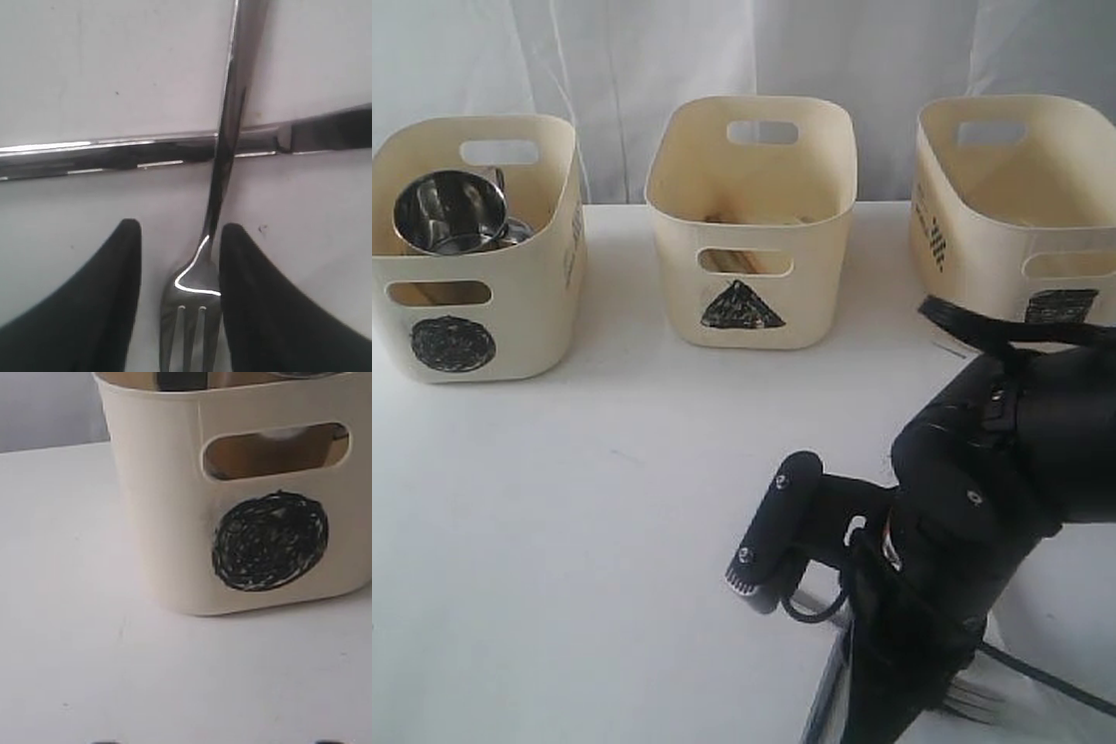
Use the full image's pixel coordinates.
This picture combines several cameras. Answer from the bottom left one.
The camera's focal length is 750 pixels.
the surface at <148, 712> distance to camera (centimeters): 42.7
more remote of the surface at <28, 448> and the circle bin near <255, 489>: surface at <28, 448>
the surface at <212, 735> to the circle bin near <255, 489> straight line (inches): 5.7
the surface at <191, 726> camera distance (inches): 16.3
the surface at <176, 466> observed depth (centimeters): 43.3
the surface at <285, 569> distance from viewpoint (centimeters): 48.0
